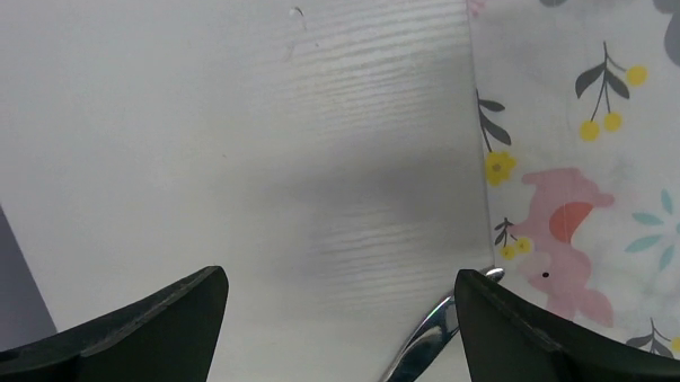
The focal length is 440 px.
- On screen, relative to the shiny utensil at (436, 329), is the floral cloth placemat at (598, 47) up or down?
A. up
B. down
- A
- are the fingers sitting to the right of the shiny utensil at (436, 329)?
A. No
B. Yes
- A
- To reach the shiny utensil at (436, 329), which way would the floral cloth placemat at (598, 47) need to slide across the image, right or left?
A. left
B. right
- A
